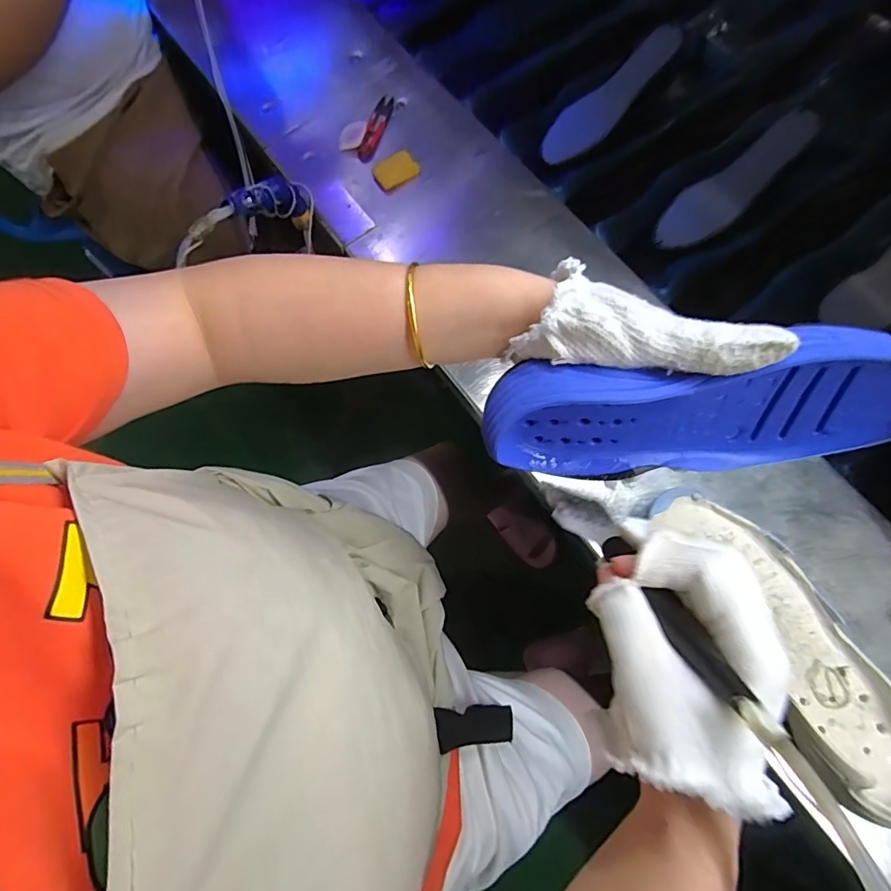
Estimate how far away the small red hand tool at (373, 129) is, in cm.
64.0
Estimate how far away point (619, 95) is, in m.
0.65
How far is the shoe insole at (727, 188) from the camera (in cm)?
60.6
